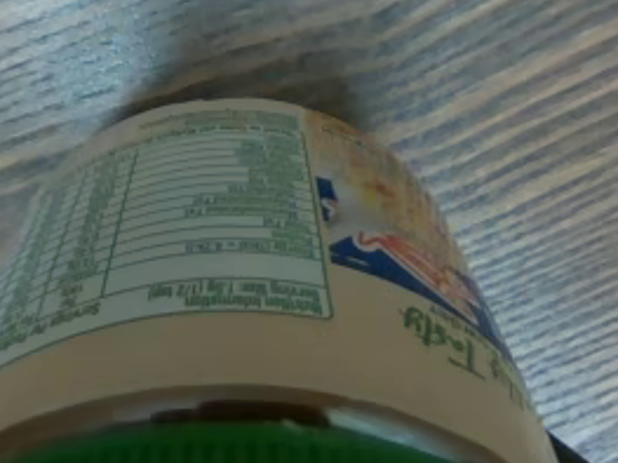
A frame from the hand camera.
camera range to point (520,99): 14cm.
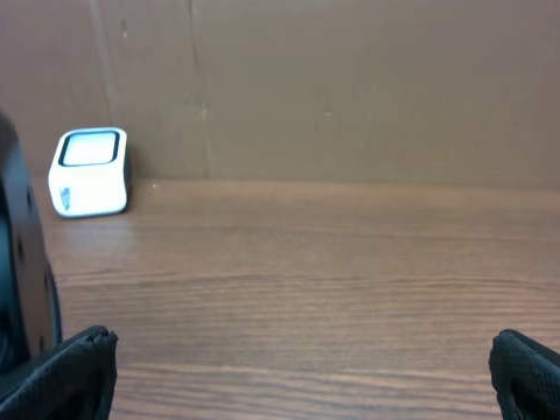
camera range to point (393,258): 43cm.
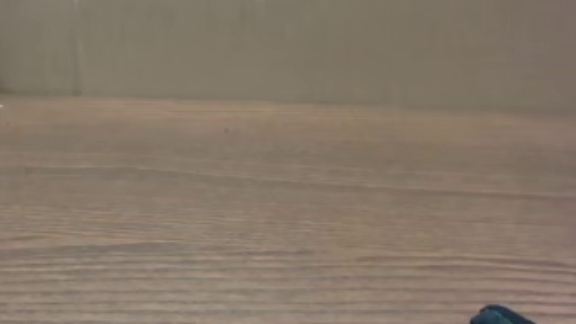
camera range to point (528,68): 63cm.
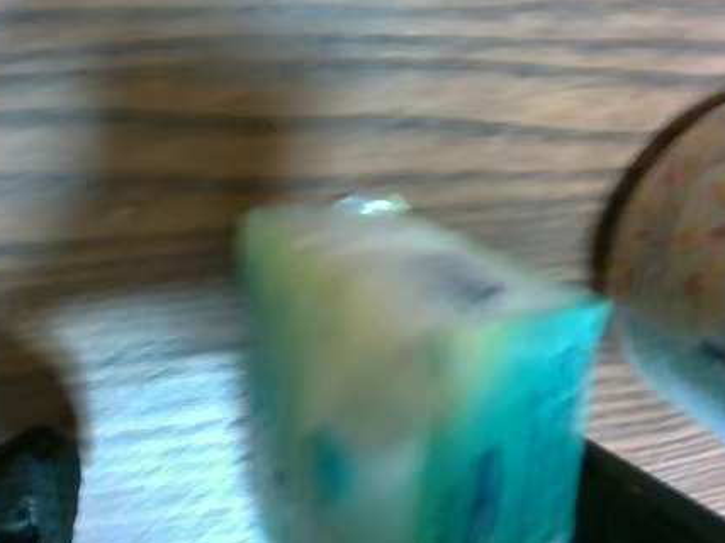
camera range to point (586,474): 9cm.
